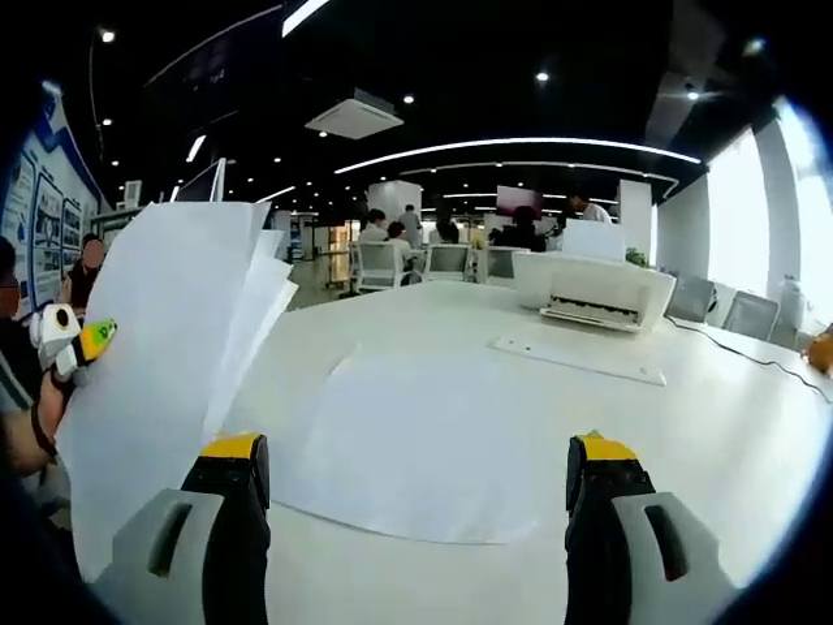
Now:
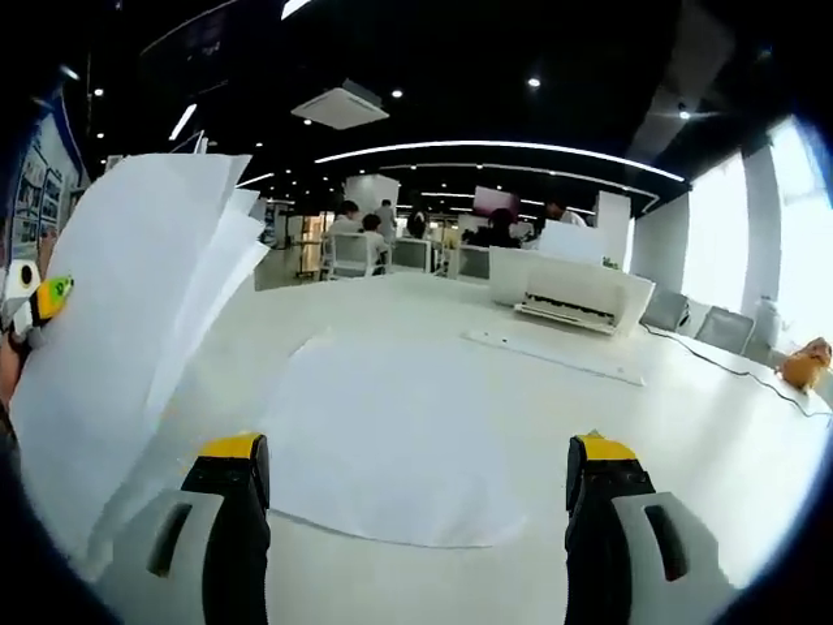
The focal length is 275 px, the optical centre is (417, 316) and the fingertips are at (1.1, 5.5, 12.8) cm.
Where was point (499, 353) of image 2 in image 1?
[523, 361]
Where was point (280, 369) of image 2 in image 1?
[319, 388]
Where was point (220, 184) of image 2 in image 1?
[245, 230]
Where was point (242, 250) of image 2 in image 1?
[274, 293]
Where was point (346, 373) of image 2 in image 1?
[379, 389]
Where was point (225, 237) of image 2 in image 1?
[257, 281]
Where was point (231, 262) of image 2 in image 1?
[265, 305]
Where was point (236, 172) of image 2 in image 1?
[259, 218]
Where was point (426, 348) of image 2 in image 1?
[453, 360]
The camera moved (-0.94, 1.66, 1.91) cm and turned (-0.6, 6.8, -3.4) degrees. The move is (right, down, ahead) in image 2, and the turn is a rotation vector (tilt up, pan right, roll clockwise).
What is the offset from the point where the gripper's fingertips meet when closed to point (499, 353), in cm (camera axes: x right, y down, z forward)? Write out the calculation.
In image 1: (523, 361)
Lens distortion: too large to triangulate
Depth by eye ~ 36.3 cm
Right of the camera ~ 11.2 cm
Down from the camera ~ 5.1 cm
Offset = (right, down, depth) - fingertips = (11.2, 5.1, 36.3) - (1.1, 5.5, 12.8) = (10.1, -0.4, 23.5) cm
Would the fingertips close on that exact spot? no
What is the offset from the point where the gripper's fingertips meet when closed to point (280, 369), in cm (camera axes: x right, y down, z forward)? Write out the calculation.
In image 1: (319, 388)
Lens distortion: too large to triangulate
Depth by eye ~ 25.2 cm
Right of the camera ~ -13.9 cm
Down from the camera ~ 5.4 cm
Offset = (right, down, depth) - fingertips = (-13.9, 5.4, 25.2) - (1.1, 5.5, 12.8) = (-15.0, -0.1, 12.4) cm
Would the fingertips close on that exact spot? no
